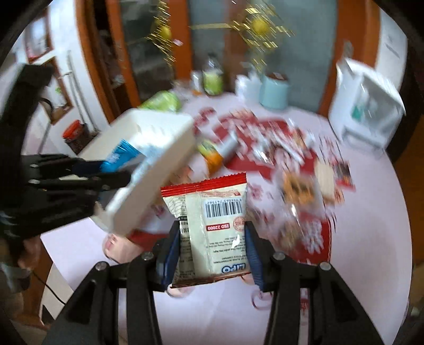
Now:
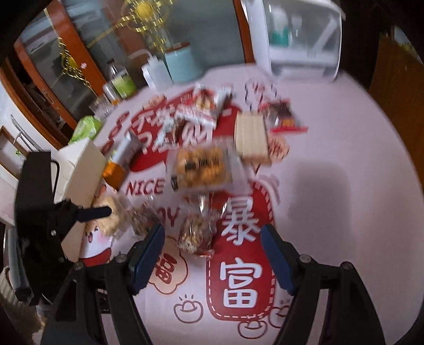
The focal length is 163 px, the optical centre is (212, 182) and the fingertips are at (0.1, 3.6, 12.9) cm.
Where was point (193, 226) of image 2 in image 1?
[293, 230]
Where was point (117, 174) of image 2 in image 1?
[218, 165]
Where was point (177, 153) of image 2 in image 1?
[283, 173]
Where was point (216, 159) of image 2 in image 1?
[311, 190]
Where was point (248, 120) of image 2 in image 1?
[325, 168]
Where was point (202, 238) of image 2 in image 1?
[297, 239]
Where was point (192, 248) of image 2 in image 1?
[289, 245]
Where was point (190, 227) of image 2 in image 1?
[291, 231]
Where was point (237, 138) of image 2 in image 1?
[319, 180]
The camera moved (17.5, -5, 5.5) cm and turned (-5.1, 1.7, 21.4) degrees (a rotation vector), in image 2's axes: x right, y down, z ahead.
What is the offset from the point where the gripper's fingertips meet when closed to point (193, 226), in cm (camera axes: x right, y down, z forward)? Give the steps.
Match in image 1: (293, 230)
Lens distortion: too large to triangulate
Depth: about 20.2 cm
Right of the camera: about -2.4 cm
Down from the camera: about 5.6 cm
Offset = (right, down, depth) - fingertips = (-2.4, 5.6, 20.2) - (0.1, 3.6, 12.9) = (-2.5, 2.0, 7.3) cm
Between the fingers? no
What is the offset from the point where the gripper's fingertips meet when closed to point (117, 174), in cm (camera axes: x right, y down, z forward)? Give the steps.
Match in image 1: (218, 165)
Lens distortion: too large to triangulate
Depth: about 29.3 cm
Right of the camera: about -19.6 cm
Down from the camera: about -1.7 cm
Offset = (right, down, depth) - fingertips = (-19.6, -1.7, 29.3) - (0.1, 3.6, 12.9) = (-19.7, -5.3, 16.4) cm
Between the fingers? no
